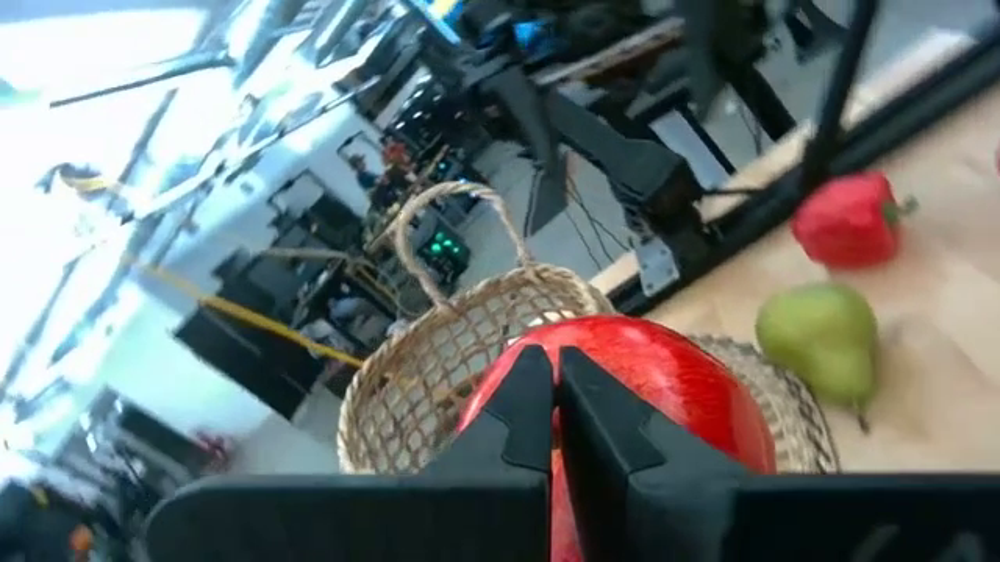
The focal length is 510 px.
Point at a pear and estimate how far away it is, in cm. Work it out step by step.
Location: (817, 325)
Edge pixels: (804, 382), (865, 301)
Apparent span = √((865 - 804)² + (382 - 301)²) = 101 px
Actual span ≈ 7.4 cm
Depth = focal length × actual span / apparent span = 510 × 7.4 / 101 = 37.4 cm
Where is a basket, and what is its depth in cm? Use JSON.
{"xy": [414, 381], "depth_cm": 53.8}
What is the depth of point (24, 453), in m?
4.178
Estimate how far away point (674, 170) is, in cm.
57.7
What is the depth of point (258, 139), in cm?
442.3
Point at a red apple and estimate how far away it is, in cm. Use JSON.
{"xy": [653, 359], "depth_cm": 11.2}
